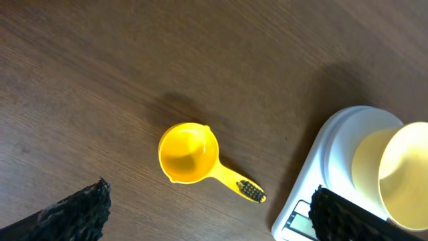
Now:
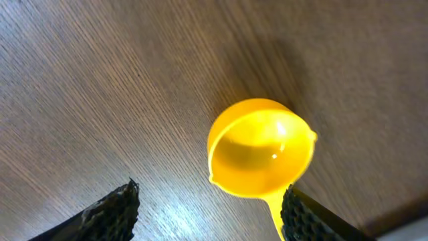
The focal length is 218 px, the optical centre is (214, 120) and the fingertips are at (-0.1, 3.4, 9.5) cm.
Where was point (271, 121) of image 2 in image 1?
[189, 133]
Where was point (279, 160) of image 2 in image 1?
[206, 151]
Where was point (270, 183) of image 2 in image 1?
[209, 165]
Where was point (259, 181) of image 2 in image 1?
[203, 168]
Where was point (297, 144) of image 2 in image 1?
[209, 138]
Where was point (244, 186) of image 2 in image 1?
[197, 175]
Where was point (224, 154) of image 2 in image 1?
[175, 166]
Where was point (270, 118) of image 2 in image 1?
[187, 132]
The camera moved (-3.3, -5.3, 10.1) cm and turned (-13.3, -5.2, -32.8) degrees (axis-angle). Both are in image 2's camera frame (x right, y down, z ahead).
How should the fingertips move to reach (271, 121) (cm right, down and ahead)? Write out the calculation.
Match in image 1: (189, 133)
Lens distortion: small
Without the rotation = (189, 133) rotated by (13.3, 5.2, 32.8) degrees = (219, 74)
Shift in x = 219 - 271 = -52 px
Pixels from centre = 219 - 214 = 5 px
Depth = (focal length * move right - pixels from centre * move ahead) / shift = (218 * (-3.3) - 5 * 10.1) / (-52) = (-719.4 - 50.5) / (-52) = -769.9 / (-52) = 14.8 cm
Right of the camera = (x - centre x) * depth / focal length = (271 - 214) * 14.8 / 218 = 3.9 cm
Down from the camera = (y - centre y) * depth / focal length = (121 - 120) * 14.8 / 218 = 0.1 cm
Offset = (right, down, depth) - fingertips = (3.9, 0.1, 14.8) - (-0.1, 3.4, 9.5) = (4.0, -3.3, 5.3) cm
Between the fingers? no
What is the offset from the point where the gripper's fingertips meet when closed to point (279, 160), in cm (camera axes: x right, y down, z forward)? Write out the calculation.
Match in image 1: (206, 151)
Lens distortion: small
Without the rotation = (206, 151) rotated by (13.3, 5.2, 32.8) degrees = (223, 99)
Shift in y = 99 - 160 = -61 px
Pixels from centre = 99 - 120 = -21 px
Depth = (focal length * move down - pixels from centre * move ahead) / shift = (218 * (-5.3) - (-21) * 10.1) / (-61) = (-1155.4 - (-212.1)) / (-61) = -943.3 / (-61) = 15.5 cm
Right of the camera = (x - centre x) * depth / focal length = (279 - 214) * 15.5 / 218 = 4.6 cm
Down from the camera = (y - centre y) * depth / focal length = (160 - 120) * 15.5 / 218 = 2.8 cm
Offset = (right, down, depth) - fingertips = (4.6, 2.8, 15.5) - (-0.1, 3.4, 9.5) = (4.7, -0.6, 6.0) cm
Between the fingers? no
